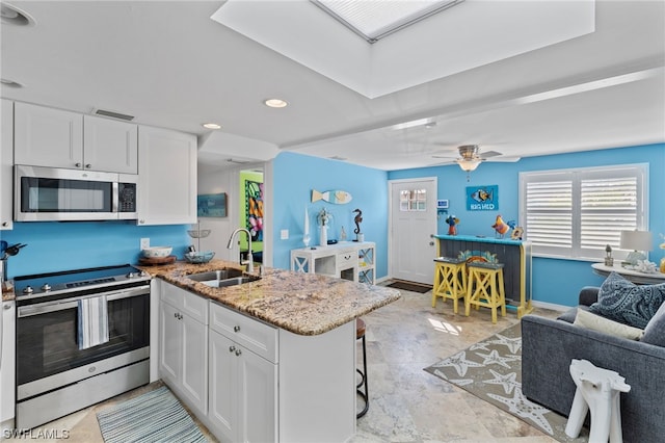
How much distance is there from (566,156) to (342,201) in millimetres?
3169

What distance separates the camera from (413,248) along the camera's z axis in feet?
19.6

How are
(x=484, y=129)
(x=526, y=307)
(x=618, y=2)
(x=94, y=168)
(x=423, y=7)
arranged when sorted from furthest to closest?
(x=526, y=307) → (x=484, y=129) → (x=94, y=168) → (x=423, y=7) → (x=618, y=2)

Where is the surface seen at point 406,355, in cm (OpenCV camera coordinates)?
(73, 130, 309)

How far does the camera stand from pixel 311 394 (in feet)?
5.43

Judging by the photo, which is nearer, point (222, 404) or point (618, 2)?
point (618, 2)

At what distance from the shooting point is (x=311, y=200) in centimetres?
450

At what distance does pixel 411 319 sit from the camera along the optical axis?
407cm

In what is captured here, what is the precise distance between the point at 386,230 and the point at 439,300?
177cm

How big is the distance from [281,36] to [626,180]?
4.56 m

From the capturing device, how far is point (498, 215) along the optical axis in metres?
4.80

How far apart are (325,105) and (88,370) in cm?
254

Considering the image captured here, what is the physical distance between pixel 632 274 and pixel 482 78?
10.2ft

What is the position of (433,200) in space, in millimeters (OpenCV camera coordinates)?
(1823, -383, 5684)

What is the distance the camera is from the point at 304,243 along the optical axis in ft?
14.2

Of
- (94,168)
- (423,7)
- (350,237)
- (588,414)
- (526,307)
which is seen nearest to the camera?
(423,7)

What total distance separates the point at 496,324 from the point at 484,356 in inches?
39.8

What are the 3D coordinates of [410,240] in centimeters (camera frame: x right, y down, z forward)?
(149, 37, 600)

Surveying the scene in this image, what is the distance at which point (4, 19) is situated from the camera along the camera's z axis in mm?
1269

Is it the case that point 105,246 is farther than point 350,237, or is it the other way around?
point 350,237

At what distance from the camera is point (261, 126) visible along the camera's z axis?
2.92 m

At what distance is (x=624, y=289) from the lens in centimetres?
235

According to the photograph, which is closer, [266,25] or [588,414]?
[266,25]
